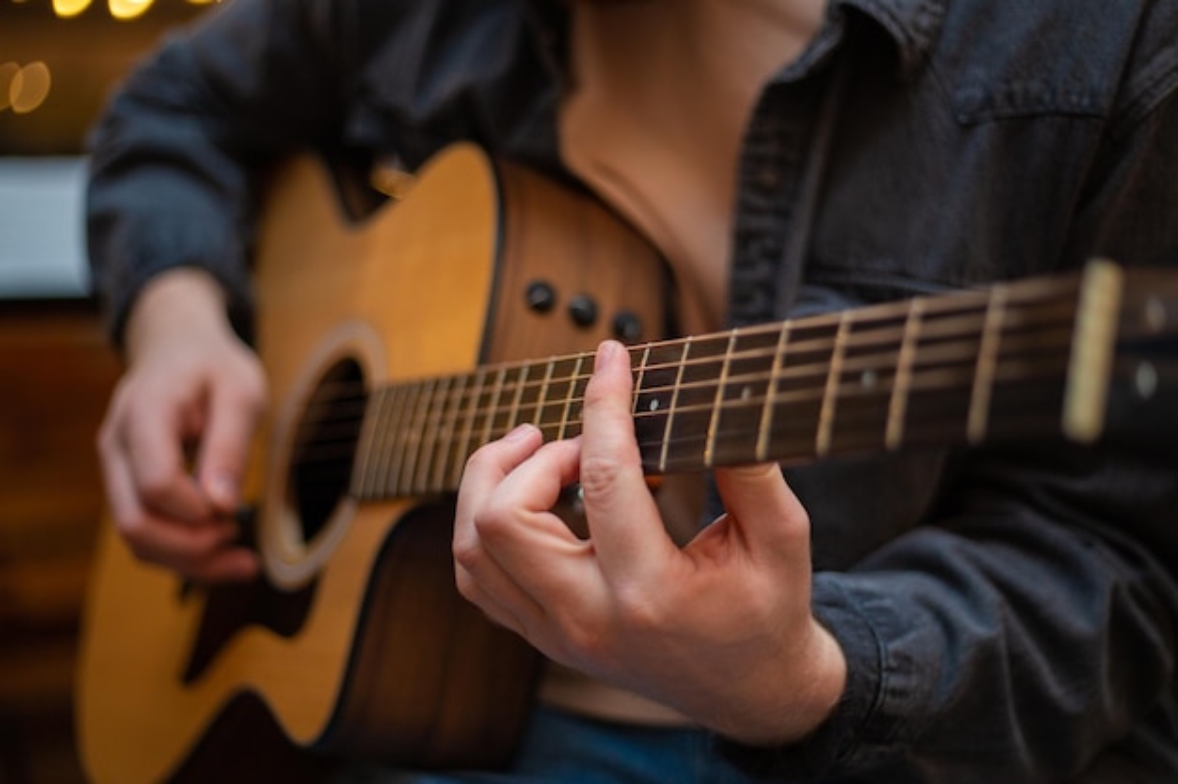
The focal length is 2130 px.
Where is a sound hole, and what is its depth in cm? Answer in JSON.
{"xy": [326, 446], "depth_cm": 109.9}
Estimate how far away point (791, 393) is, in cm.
69.5
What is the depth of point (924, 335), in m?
0.657
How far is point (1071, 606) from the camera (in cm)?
87.6
